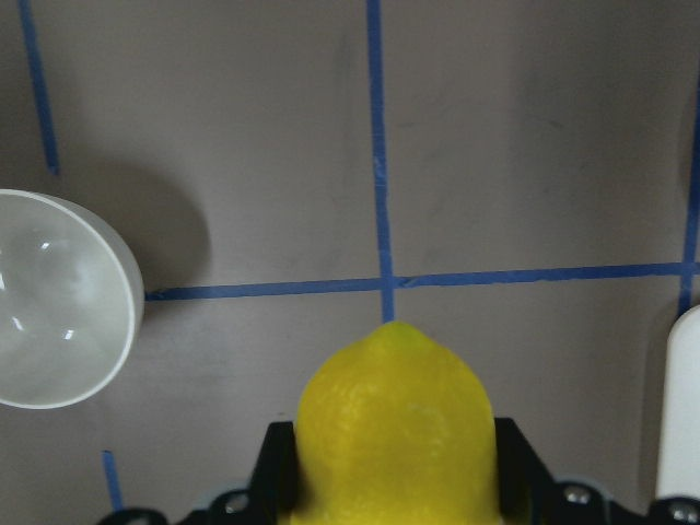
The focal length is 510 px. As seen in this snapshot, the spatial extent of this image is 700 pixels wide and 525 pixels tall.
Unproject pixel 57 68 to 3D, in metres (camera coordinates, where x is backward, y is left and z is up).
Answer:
(-0.359, 0.209, 0.138)

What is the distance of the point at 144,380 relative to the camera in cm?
42.0

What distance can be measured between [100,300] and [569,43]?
39.7cm

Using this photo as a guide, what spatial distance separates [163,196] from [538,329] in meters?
0.310

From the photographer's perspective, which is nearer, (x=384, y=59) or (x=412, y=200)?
(x=384, y=59)

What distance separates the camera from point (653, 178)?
1.240ft

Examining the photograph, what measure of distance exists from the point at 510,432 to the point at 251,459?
34.5 cm

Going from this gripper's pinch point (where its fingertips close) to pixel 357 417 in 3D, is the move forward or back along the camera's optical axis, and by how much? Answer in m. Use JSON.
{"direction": "back", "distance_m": 0.030}

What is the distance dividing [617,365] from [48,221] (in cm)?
46.3

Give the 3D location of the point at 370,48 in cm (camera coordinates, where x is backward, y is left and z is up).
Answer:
(-35.5, -1.3, 15.0)

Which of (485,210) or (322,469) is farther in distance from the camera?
(485,210)

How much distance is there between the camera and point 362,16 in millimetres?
350

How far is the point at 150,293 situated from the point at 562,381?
1.118 feet

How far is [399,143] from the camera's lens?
14.63 inches

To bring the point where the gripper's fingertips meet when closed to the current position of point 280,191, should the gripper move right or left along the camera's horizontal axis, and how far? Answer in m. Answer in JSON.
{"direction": "left", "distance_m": 0.065}

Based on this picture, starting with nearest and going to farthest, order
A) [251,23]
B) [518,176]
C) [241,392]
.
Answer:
[251,23] < [518,176] < [241,392]

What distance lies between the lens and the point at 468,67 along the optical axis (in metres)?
0.358

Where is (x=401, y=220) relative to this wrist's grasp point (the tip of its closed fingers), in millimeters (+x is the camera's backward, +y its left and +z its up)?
(-226, -26, 90)

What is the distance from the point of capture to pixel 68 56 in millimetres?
357

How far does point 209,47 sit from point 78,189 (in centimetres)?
14.5

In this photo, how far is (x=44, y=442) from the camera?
43.5 cm

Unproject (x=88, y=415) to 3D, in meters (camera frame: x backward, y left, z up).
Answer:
(-0.429, 0.223, -0.129)

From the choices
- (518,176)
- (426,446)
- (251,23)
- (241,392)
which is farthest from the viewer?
(241,392)

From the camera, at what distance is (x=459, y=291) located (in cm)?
40.0

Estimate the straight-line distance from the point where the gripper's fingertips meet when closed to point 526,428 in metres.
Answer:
0.312

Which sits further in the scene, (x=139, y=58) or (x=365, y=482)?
(x=139, y=58)

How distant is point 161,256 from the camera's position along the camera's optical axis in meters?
0.394
